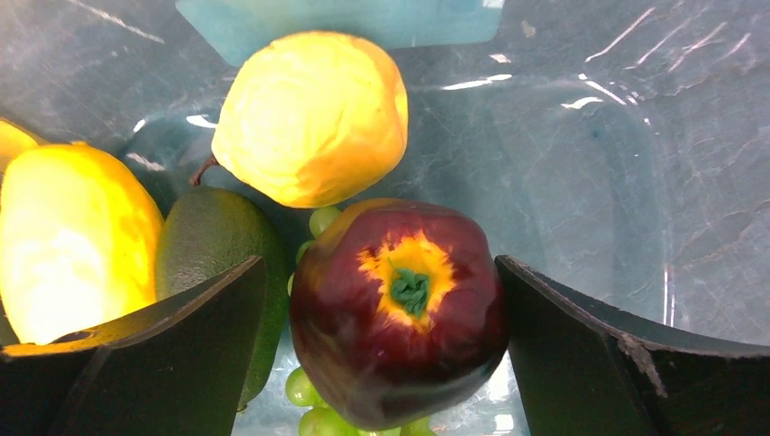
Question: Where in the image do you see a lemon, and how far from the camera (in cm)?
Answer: (x=313, y=118), 14.1 centimeters

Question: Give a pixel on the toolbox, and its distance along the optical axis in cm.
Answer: This photo doesn't show any toolbox.

